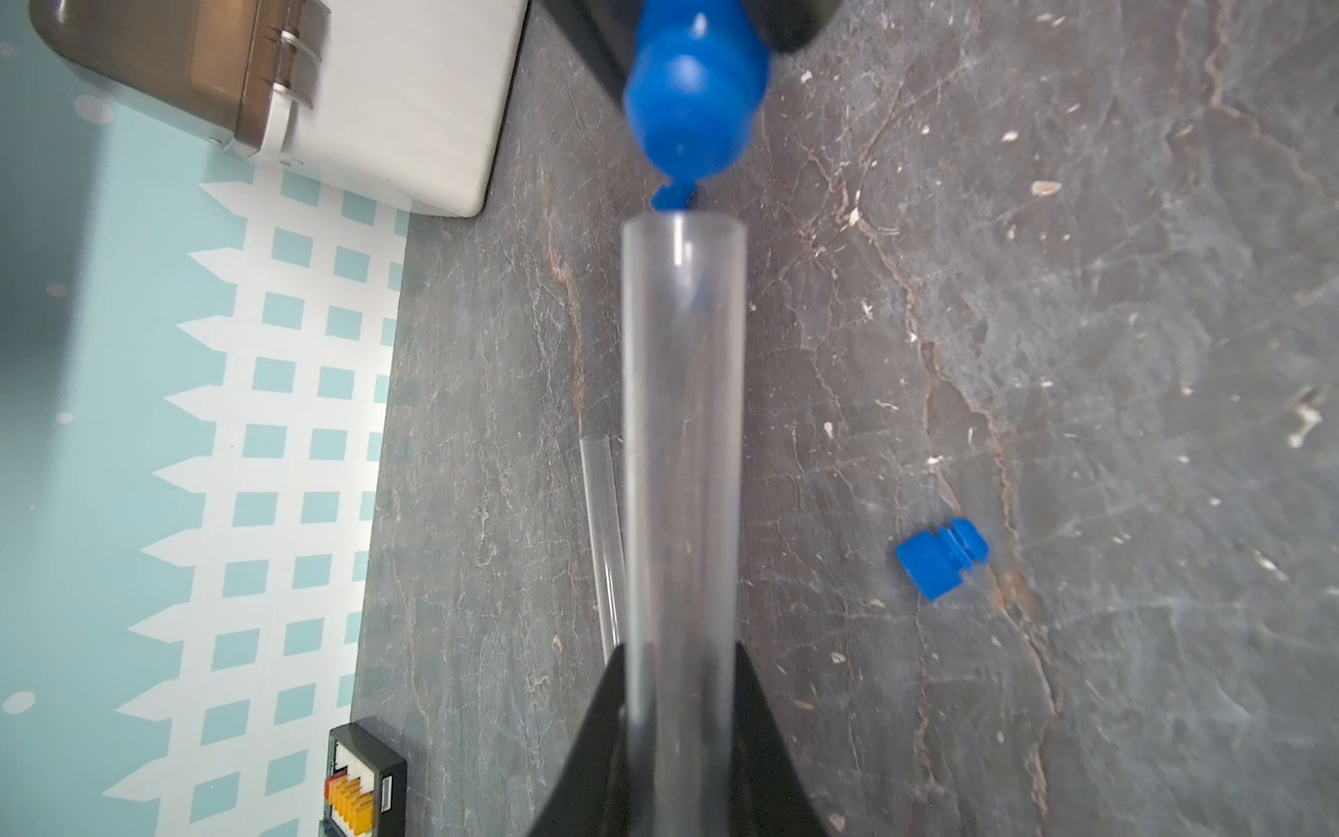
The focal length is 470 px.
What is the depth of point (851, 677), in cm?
15.1
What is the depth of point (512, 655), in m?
0.283
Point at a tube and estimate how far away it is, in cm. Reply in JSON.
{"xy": [597, 457], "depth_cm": 24.8}
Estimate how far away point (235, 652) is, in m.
0.436
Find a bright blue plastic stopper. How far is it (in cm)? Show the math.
Location: (941, 553)
Endpoints: (911, 577), (979, 534)
Size in pixels = √((979 − 911)² + (577 − 534)²) = 80 px
True size ≈ 2.1 cm
Depth = focal length × true size / size in pixels = 470 × 2.1 / 80 = 12.3 cm
